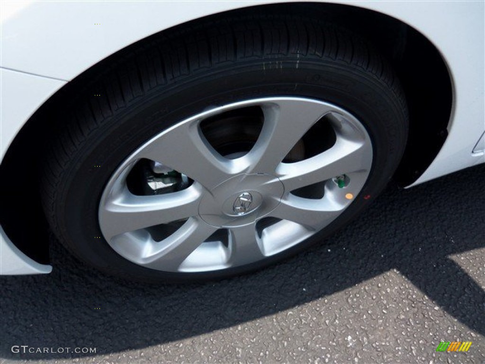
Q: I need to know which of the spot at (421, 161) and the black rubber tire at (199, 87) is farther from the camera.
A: spot at (421, 161)
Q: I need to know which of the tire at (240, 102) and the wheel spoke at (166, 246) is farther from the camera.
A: wheel spoke
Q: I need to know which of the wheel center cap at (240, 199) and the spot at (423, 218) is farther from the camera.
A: spot at (423, 218)
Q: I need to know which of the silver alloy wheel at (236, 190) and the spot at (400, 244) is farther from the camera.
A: spot at (400, 244)
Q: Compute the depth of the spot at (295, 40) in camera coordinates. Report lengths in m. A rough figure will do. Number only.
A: 1.1
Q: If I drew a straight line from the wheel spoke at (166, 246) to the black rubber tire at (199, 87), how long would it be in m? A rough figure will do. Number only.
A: 0.3
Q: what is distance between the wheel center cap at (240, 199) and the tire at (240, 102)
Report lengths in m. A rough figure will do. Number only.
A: 0.2
